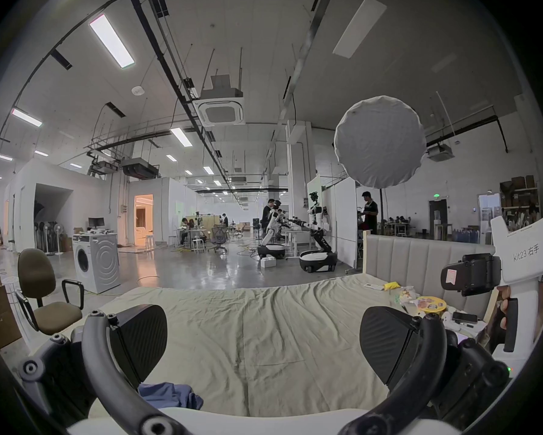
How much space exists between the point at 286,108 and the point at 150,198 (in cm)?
662.3

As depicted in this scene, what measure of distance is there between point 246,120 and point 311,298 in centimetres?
715.4

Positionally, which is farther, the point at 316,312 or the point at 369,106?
the point at 369,106

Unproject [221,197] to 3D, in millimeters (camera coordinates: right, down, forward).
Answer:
(-2311, -946, 7693)

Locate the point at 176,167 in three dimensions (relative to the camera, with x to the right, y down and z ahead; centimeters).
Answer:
(-463.4, -250.4, 739.9)

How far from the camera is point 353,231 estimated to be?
299.5 cm

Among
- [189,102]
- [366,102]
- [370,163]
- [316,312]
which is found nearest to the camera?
[316,312]

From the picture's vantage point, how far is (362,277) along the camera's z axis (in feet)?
4.16

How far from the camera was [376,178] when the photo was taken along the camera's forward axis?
1364mm

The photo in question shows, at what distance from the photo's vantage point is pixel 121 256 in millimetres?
4084

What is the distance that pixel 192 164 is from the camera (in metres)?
7.61

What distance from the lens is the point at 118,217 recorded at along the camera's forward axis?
5.36 metres

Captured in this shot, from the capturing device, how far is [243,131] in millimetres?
7108

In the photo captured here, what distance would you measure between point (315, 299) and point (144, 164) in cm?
744.7

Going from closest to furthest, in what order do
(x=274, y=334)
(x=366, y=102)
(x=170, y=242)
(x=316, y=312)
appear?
(x=274, y=334), (x=316, y=312), (x=366, y=102), (x=170, y=242)

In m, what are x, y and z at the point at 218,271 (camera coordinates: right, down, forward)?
(-1.108, 1.124, 3.366)

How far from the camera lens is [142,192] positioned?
624.5 cm

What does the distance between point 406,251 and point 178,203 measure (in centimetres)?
805.6

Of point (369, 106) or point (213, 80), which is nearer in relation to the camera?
point (369, 106)

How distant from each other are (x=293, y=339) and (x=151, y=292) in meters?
1.04

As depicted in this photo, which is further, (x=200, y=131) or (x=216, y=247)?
(x=216, y=247)

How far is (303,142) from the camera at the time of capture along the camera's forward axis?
661.4 cm

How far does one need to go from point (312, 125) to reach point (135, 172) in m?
7.80
